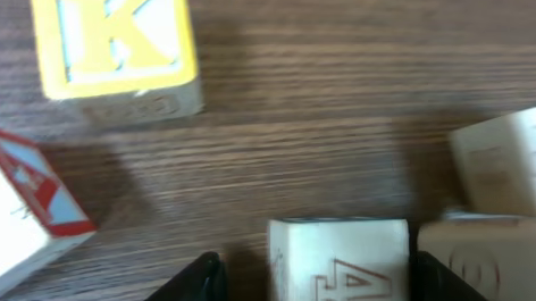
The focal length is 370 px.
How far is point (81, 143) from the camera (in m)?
0.100
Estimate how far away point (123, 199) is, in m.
0.100
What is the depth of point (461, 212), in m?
0.127
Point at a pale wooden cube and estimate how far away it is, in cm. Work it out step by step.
Location: (340, 297)
Endpoints: (271, 281), (407, 281)
Span in the image = 407 - 271 = 136 px
Real span ≈ 3.2 cm
Distance from the camera = focal length × real span / span in the image = 370 × 3.2 / 136 = 8.7 cm
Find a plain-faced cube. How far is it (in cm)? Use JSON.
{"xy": [496, 251], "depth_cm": 9.5}
